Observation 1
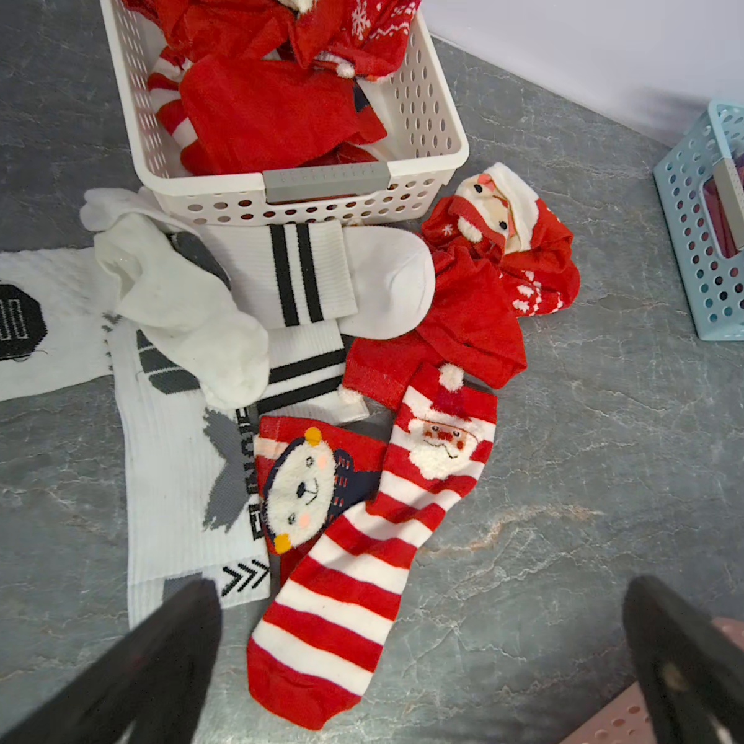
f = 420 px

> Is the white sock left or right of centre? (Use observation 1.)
left
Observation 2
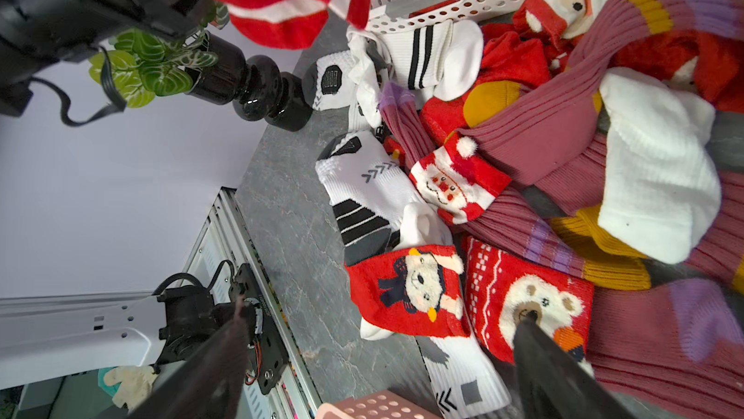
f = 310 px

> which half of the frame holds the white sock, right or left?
right
